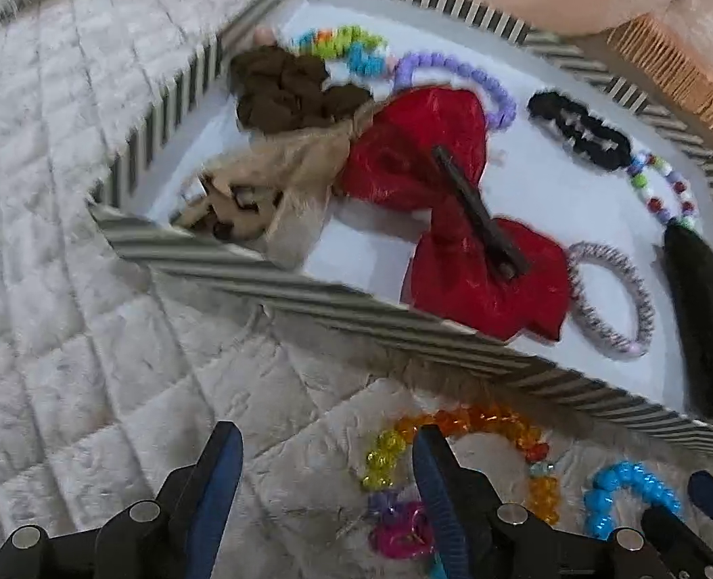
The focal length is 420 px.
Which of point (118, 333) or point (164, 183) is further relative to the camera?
point (164, 183)

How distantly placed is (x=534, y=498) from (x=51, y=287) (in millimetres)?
198

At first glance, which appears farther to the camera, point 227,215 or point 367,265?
point 367,265

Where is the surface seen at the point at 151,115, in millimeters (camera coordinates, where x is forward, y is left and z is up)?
(126, 71, 64)

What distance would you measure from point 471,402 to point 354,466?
0.157ft

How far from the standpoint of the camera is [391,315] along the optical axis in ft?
0.382

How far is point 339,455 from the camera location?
0.125 m

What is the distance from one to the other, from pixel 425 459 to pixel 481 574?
4.2cm

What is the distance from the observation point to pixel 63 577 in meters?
0.051

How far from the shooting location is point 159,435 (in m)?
0.116

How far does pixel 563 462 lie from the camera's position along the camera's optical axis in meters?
0.138

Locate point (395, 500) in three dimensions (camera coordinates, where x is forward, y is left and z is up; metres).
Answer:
(0.120, -0.013, -0.066)

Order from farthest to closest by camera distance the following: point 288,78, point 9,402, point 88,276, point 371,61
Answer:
point 371,61 → point 288,78 → point 88,276 → point 9,402

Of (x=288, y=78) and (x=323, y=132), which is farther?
(x=288, y=78)

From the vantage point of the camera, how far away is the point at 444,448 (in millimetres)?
100

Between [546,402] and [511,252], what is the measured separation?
0.060 m

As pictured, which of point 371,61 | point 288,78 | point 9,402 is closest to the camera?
point 9,402

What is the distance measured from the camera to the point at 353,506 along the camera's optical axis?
11.8cm

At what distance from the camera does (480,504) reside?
0.078m

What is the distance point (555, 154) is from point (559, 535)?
0.664 ft

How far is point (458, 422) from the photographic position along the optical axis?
0.132m

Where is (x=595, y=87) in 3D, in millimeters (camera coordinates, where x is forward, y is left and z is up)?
(233, -168, 145)

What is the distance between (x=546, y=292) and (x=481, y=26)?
0.622 ft
